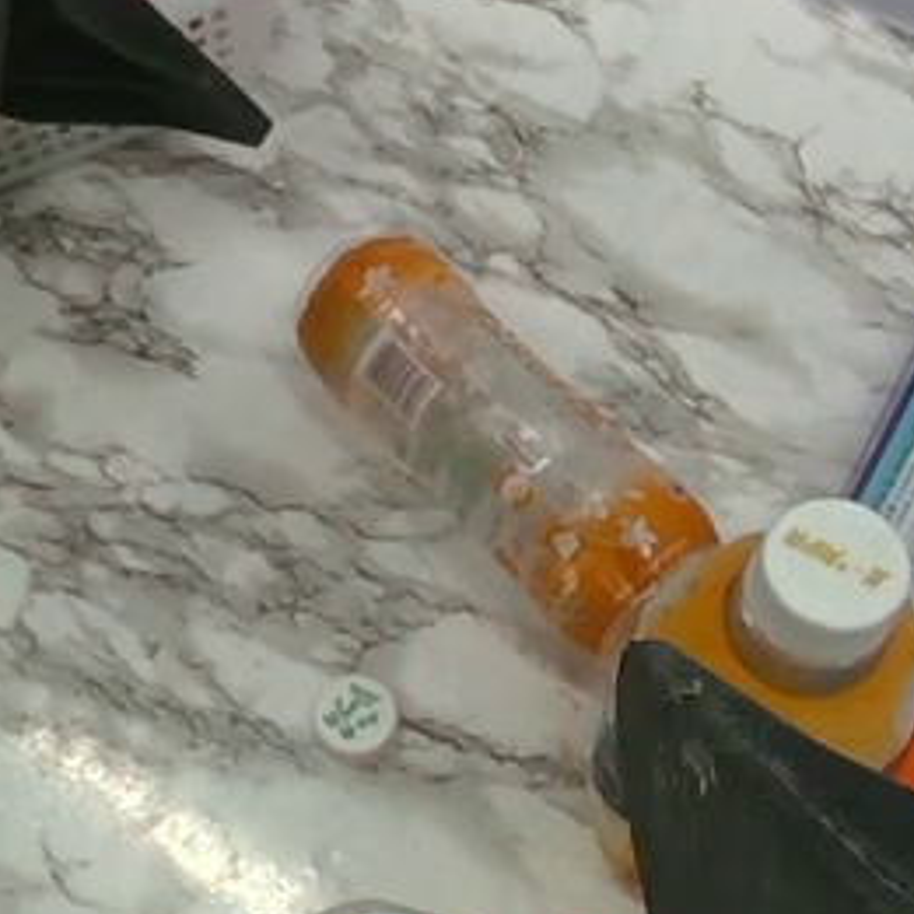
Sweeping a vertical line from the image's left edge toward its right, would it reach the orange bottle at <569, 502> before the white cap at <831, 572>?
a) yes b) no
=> a)
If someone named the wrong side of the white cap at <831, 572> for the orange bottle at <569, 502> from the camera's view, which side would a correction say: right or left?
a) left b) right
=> a)
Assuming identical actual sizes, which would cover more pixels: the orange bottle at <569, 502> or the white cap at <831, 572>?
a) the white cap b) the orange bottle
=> a)
